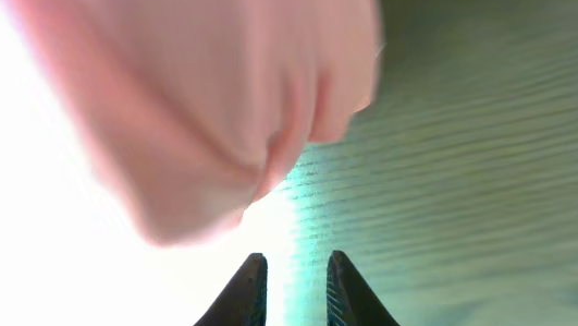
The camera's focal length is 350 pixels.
Q: in the picture how much farther away the surface at 483,309 is than the surface at 309,224
A: 0.032 meters.
Q: Can you tell how far the surface at 484,12 is from the camera?
A: 0.118 meters.
Q: is the surface at 543,158 closer than 0.19 meters to the camera
(yes/no)
A: Yes.
Q: the camera and the surface at 379,231 less than 0.09 meters apart? (yes/no)
A: No.
Q: What's the range from the camera to the surface at 195,280?
A: 0.168 meters.
Q: Along the viewing direction, how far away is the surface at 347,222?
A: 0.157 meters.
